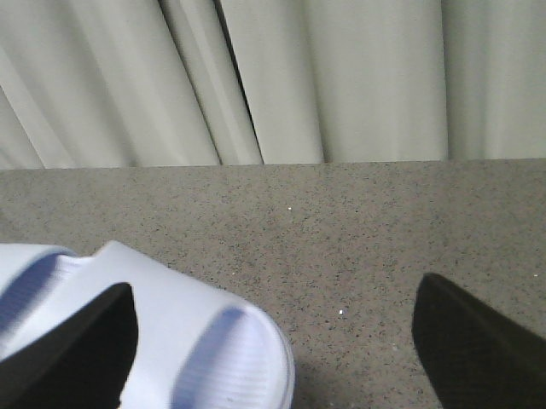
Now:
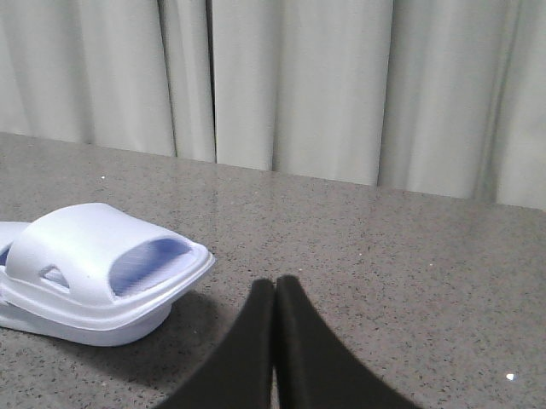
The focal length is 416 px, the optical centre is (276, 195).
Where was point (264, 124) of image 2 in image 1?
[307, 116]
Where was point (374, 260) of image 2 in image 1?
[466, 280]
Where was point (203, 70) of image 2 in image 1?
[227, 72]
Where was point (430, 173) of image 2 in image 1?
[513, 136]
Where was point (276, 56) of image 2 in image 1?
[305, 38]
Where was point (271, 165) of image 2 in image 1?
[323, 155]
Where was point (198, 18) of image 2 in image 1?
[207, 17]
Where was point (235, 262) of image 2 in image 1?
[309, 310]
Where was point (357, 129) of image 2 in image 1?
[415, 103]
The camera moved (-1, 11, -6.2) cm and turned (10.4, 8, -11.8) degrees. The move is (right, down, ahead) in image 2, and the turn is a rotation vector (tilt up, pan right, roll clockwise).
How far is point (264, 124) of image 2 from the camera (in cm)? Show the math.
Same point in image 1: (307, 116)
Lens distortion: small
Without the rotation = (307, 116) rotated by (-10.4, -8, 11.8) degrees = (257, 194)
Disparity in y = 194 - 124 = 70 px
Pixels from centre = 194 - 195 = -1 px
Depth = (focal length × move down - pixels from centre × move ahead) / disparity = (416 × 11 - (-1) × (-6.2)) / 70 = (4576 - 6.2) / 70 = 4569.8 / 70 = 65.3 cm
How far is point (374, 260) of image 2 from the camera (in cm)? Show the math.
Same point in image 1: (466, 280)
Lens distortion: small
Without the rotation = (466, 280) rotated by (-10.4, -8, 11.8) degrees = (380, 388)
Disparity in y = 388 - 260 = 128 px
Pixels from centre = 388 - 195 = 193 px
Depth = (focal length × move down - pixels from centre × move ahead) / disparity = (416 × 11 - 193 × (-6.2)) / 128 = (4576 - (-1196.6)) / 128 = 5772.6 / 128 = 45.1 cm
